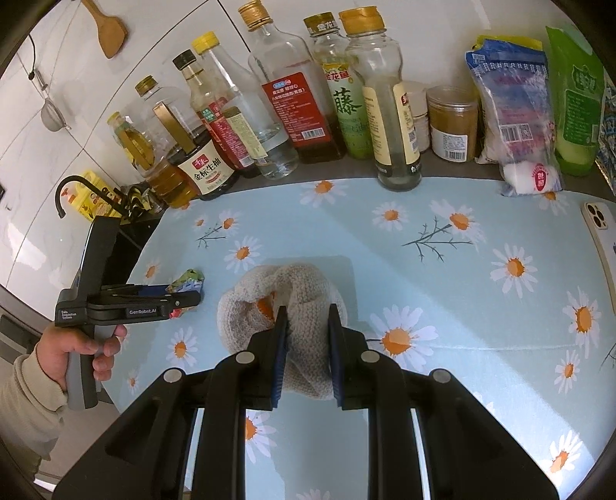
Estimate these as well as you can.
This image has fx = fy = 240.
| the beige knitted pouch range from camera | 0.121 meters. |
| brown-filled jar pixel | (x=452, y=123) |
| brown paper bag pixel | Not in frame. |
